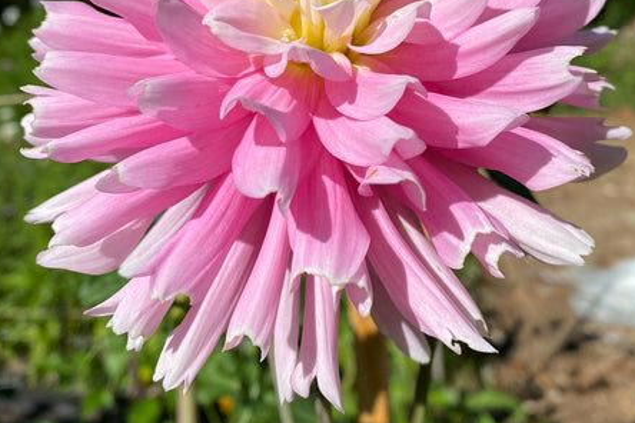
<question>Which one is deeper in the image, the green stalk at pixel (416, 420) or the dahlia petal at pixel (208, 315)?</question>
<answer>The green stalk, I'd say.</answer>
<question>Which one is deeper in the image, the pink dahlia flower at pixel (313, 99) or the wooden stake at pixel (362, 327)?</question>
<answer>The wooden stake, I'd say.</answer>
